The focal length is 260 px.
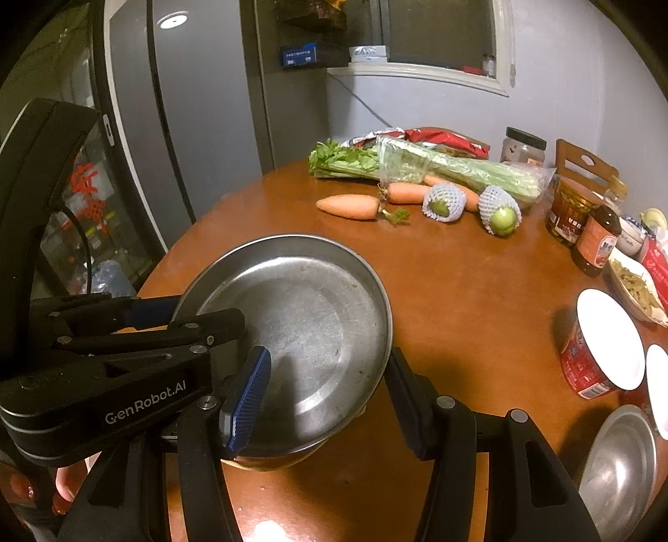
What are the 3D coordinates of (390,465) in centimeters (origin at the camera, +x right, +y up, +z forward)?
(3.9, -11.3, 13.0)

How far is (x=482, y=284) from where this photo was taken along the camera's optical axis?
0.236 metres

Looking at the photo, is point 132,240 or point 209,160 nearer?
point 209,160

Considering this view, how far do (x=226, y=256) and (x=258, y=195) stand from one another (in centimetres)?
28.2

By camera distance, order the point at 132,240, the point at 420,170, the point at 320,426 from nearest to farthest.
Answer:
the point at 320,426, the point at 420,170, the point at 132,240

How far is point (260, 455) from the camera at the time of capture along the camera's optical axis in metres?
0.093

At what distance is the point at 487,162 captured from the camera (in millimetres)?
324

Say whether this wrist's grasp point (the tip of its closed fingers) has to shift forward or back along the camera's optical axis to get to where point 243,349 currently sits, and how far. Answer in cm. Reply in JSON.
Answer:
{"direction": "forward", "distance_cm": 2.0}

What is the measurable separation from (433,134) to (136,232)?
172.7 centimetres

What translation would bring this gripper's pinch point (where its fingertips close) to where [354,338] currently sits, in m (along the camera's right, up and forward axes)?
(0.013, 0.007, 0.011)

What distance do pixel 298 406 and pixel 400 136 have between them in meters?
0.491

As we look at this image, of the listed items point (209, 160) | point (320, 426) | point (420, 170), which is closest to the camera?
point (320, 426)

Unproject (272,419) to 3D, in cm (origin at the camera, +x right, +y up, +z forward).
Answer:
(-3.0, -6.9, 11.8)

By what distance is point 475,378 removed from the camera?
6.52 inches

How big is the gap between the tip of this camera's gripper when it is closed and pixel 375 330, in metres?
0.027

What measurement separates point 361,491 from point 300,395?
76 mm

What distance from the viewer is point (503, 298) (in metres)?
0.220

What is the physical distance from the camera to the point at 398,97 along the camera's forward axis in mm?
995

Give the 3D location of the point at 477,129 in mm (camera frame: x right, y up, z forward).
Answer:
(739, 779, 957)

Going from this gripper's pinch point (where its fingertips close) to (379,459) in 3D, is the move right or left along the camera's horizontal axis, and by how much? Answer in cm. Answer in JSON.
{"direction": "right", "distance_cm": 3.0}

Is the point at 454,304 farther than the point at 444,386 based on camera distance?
Yes

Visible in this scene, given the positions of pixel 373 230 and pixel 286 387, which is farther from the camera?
pixel 373 230

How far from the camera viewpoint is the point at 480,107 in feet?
2.848

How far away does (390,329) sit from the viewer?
0.396ft

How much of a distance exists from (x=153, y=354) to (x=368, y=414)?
138 mm

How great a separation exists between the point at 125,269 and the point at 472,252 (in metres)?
1.814

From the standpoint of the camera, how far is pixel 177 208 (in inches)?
43.25
